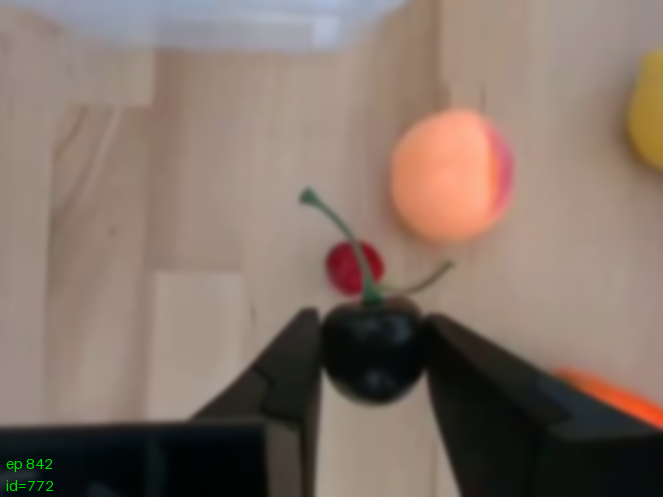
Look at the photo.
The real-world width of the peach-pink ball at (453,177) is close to 4.9 cm.
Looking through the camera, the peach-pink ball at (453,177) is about 17.7 cm away.
